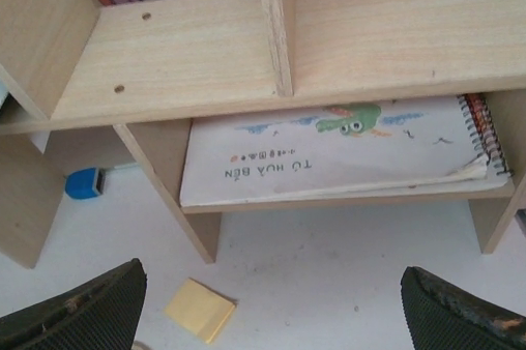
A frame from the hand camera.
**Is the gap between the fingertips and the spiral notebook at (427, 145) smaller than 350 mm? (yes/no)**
Yes.

